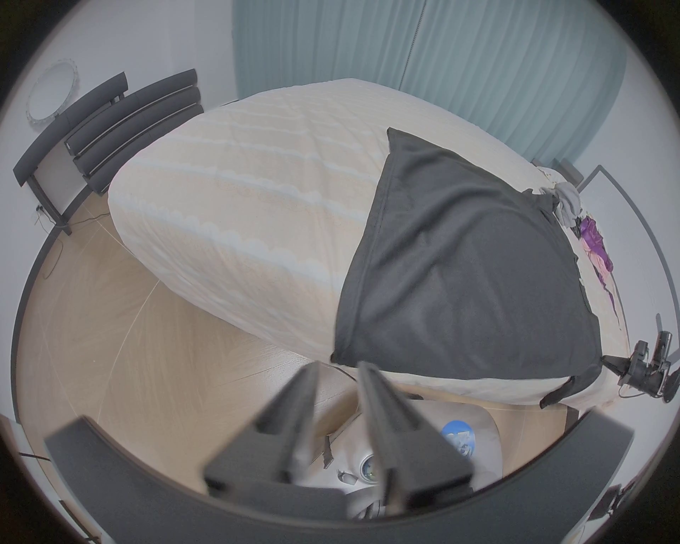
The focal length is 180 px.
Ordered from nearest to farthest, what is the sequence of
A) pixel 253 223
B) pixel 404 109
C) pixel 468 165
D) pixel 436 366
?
pixel 436 366
pixel 253 223
pixel 468 165
pixel 404 109

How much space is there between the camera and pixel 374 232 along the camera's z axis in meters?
0.173

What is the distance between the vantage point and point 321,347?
241 millimetres

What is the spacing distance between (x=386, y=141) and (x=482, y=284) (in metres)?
0.293

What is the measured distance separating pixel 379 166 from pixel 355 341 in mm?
232

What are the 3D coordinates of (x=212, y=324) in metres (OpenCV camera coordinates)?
(-0.386, 0.159, 0.480)

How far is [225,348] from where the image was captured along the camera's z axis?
1.505 ft

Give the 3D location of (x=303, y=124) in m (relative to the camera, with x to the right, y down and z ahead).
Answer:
(-0.066, -0.271, 0.279)

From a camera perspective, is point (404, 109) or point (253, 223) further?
point (404, 109)

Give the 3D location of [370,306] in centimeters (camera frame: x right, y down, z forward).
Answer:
(2.5, 2.7, 14.3)

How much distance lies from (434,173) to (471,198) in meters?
0.071

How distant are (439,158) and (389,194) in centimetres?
19.6

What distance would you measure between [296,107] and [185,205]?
0.364 meters

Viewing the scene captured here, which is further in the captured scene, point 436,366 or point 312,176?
point 312,176

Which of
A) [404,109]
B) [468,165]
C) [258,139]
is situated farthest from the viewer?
[404,109]

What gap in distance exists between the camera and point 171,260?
0.193 m

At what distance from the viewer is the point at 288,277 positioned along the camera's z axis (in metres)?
0.156

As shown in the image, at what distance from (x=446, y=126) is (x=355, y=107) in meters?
0.374

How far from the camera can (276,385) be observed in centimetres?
44.7

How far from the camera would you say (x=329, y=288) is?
0.154 metres

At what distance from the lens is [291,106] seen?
33.8 centimetres

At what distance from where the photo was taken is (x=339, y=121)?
1.020 ft

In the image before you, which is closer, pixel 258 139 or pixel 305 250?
pixel 305 250
